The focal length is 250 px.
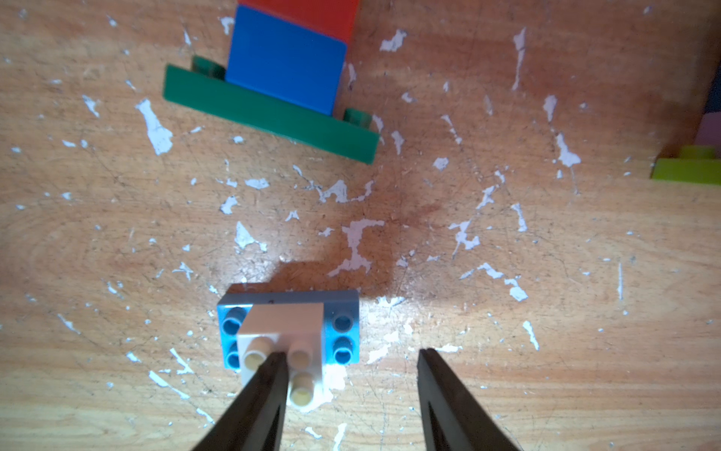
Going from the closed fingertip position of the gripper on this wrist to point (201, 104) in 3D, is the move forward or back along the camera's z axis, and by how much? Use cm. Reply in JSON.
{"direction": "back", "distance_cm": 2.1}

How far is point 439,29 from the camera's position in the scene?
0.10 m

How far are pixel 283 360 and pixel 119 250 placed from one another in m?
0.09

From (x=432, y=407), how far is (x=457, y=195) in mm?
79

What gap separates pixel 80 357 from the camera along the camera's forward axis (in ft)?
0.41

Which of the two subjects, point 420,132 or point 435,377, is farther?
point 420,132

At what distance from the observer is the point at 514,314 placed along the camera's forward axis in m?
0.13

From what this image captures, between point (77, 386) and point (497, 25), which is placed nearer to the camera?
point (497, 25)

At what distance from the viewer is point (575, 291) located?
13.2 centimetres

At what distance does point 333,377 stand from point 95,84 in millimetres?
162

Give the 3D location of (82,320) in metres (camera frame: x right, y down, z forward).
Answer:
(-0.130, 0.045, 0.121)

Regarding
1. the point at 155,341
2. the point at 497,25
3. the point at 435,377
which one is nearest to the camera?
the point at 435,377

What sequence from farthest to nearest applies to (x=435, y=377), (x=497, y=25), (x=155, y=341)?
(x=155, y=341) → (x=497, y=25) → (x=435, y=377)

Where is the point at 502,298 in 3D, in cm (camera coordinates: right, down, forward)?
(7.7, 3.8, 13.0)

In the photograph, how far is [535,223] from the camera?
0.400ft

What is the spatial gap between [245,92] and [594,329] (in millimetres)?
197

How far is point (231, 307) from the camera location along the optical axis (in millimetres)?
109

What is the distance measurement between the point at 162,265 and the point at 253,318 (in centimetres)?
5.5

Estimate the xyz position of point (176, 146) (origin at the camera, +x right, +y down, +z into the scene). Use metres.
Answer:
(-0.074, -0.028, 0.106)

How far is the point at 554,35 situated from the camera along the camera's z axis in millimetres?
104

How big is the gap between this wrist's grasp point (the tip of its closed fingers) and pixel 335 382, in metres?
0.05

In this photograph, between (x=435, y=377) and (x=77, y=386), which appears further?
(x=77, y=386)

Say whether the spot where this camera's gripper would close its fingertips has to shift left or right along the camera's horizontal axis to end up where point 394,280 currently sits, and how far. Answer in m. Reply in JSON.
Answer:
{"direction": "right", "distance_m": 0.020}

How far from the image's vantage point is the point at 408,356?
135mm

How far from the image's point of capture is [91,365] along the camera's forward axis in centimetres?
12.7

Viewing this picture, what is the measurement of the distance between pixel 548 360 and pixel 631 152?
10.7 centimetres

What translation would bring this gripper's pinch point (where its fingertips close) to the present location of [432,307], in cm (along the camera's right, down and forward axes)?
(4.0, -0.9, 3.4)
